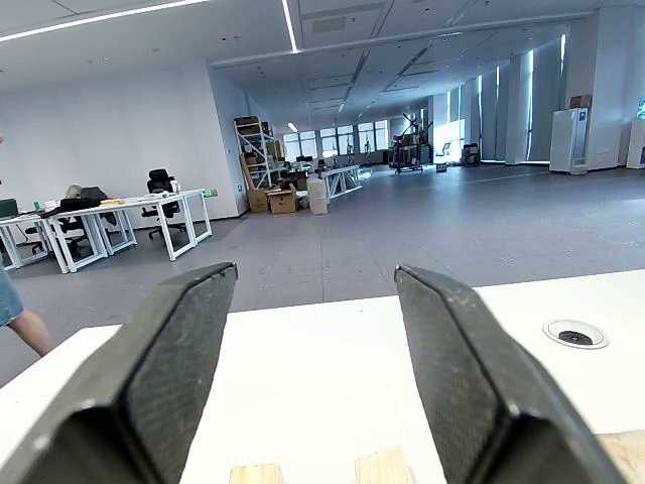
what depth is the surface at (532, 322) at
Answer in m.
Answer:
0.373
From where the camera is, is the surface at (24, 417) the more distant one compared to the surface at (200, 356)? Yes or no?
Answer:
yes
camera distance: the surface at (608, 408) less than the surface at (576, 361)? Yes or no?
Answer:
yes
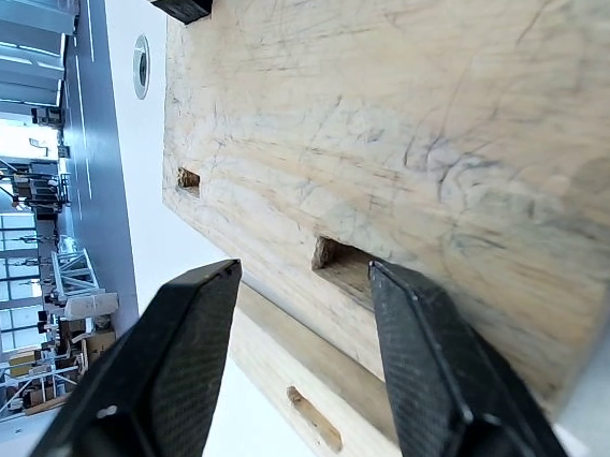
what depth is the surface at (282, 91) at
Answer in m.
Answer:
0.131
